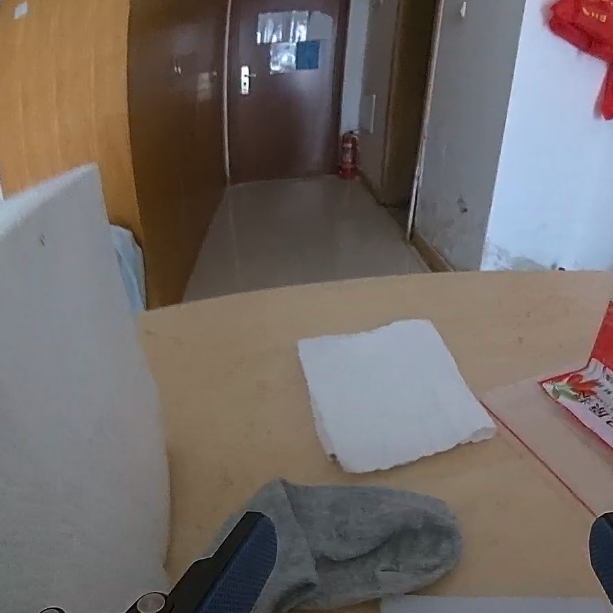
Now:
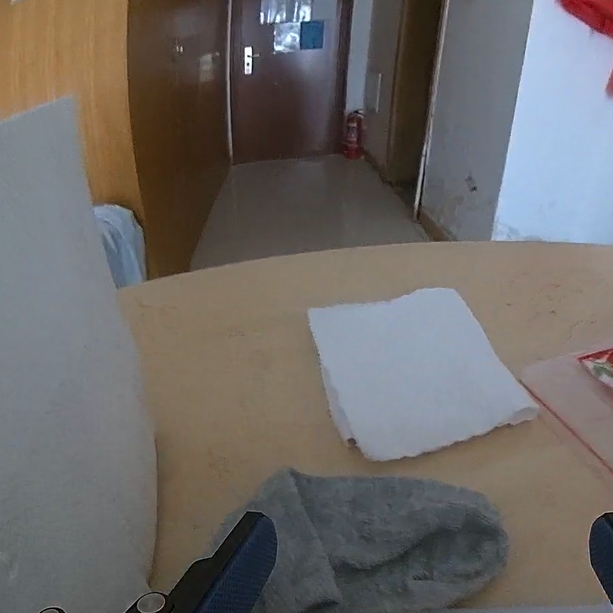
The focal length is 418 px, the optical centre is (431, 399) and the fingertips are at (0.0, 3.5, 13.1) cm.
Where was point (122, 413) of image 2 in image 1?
[139, 429]
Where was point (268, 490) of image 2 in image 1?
[262, 496]
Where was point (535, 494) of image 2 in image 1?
[490, 501]
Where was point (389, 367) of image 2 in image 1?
[367, 392]
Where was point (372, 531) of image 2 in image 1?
[347, 530]
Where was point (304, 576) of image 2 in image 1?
[290, 565]
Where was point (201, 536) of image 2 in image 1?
[203, 537]
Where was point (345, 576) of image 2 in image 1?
[324, 567]
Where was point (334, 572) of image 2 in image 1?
[315, 563]
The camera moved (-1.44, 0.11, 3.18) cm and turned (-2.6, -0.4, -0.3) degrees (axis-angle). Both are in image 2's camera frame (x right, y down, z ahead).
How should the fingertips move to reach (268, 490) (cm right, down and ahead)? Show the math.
Same point in image 1: (262, 496)
Lens distortion: too large to triangulate
Depth by eye ≈ 14.5 cm
Right of the camera ≈ -6.1 cm
Down from the camera ≈ 3.4 cm
From the fingertips = (right, down, depth) - fingertips = (-6.1, 3.4, 14.5) - (0.0, 3.5, 13.1) = (-6.1, -0.1, 1.4) cm
Between the fingers? no
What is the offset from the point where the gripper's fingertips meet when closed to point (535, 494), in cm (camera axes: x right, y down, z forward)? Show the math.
Same point in image 1: (490, 501)
Lens distortion: small
Corrected for the turn = (490, 501) rotated by (2.6, 0.4, 0.3) degrees = (492, 482)
Shift in x = 492 - 535 = -43 px
Pixels from centre = 492 - 431 = 61 px
Depth = (focal length * move right - pixels from centre * move ahead) / shift = (418 * (-1.44) - 61 * 3.18) / (-43) = (-601.92 - 193.98) / (-43) = -795.9 / (-43) = 18.5 cm
Right of the camera ≈ 4.8 cm
Down from the camera ≈ 4.4 cm
From the fingertips = (right, down, depth) - fingertips = (4.8, 4.4, 18.5) - (0.0, 3.5, 13.1) = (4.8, 0.9, 5.4) cm
Between the fingers? no
